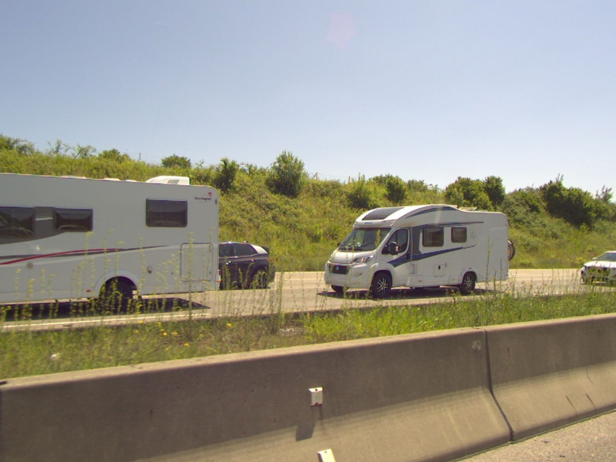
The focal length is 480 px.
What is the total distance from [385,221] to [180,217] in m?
6.79

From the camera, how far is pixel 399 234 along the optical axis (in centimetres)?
1528

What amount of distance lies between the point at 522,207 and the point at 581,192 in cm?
1376

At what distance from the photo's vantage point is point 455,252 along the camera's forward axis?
1610 centimetres

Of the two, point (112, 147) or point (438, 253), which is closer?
point (438, 253)

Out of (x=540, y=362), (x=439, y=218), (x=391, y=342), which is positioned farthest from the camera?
(x=439, y=218)

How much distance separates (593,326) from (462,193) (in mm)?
49381

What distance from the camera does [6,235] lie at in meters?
8.43

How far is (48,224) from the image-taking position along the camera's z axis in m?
8.87

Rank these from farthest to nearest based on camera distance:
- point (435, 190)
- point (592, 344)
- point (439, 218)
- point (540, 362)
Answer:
point (435, 190)
point (439, 218)
point (592, 344)
point (540, 362)

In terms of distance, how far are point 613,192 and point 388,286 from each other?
231 ft

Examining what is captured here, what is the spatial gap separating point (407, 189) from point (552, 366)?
44219 mm

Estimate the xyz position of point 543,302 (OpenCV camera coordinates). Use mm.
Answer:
(2951, 879, 6334)

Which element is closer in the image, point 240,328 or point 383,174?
point 240,328

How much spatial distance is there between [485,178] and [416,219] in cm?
4543

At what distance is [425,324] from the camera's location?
4.14m

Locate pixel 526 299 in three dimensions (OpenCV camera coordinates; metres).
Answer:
(2.62, 0.80, 6.06)

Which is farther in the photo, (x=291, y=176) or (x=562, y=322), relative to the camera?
(x=291, y=176)

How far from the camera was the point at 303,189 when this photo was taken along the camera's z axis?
41181mm

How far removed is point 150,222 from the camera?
397 inches

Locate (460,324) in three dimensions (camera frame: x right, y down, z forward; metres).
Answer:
(1.32, 0.79, 4.31)

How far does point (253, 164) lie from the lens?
1598 inches

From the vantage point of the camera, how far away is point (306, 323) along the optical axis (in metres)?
4.23
